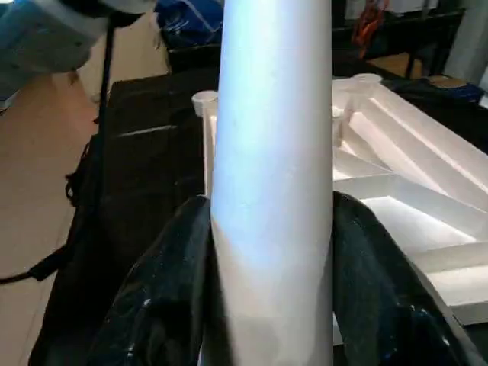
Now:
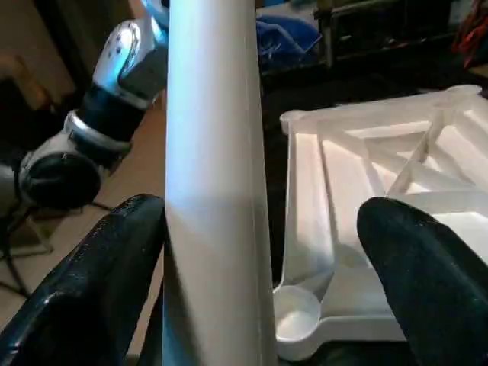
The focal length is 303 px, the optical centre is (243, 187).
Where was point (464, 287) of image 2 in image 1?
on the gripper
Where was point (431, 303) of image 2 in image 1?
on the gripper
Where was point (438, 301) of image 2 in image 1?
on the gripper
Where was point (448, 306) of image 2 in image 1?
on the gripper
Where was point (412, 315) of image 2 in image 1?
on the gripper
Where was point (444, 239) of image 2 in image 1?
on the gripper
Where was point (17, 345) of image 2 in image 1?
on the gripper
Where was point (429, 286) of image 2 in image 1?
on the gripper
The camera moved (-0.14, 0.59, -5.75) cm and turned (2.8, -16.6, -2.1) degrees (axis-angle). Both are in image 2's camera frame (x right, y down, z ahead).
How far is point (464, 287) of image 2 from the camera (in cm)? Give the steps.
Match in image 1: it moves with the camera, so can't triangulate
Estimated depth: about 6.7 cm
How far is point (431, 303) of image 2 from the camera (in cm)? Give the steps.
Match in image 1: it moves with the camera, so can't triangulate
Estimated depth: about 7.5 cm
